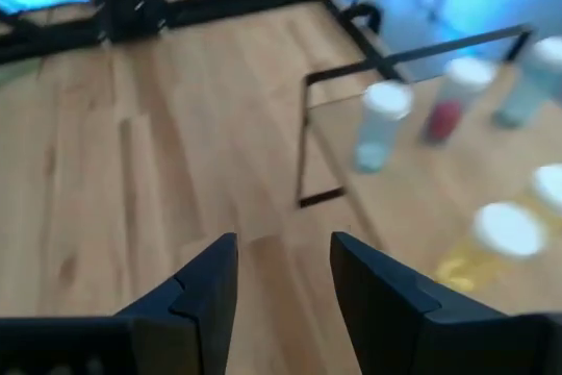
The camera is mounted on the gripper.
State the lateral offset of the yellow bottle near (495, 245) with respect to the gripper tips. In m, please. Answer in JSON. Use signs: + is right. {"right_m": 0.091}
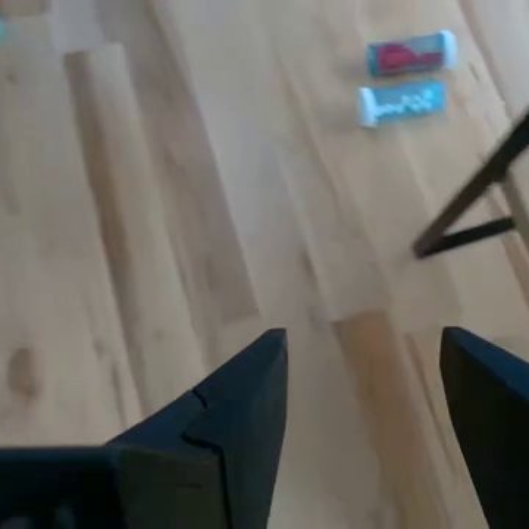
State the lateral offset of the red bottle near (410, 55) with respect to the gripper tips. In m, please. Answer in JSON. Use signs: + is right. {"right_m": 0.051}
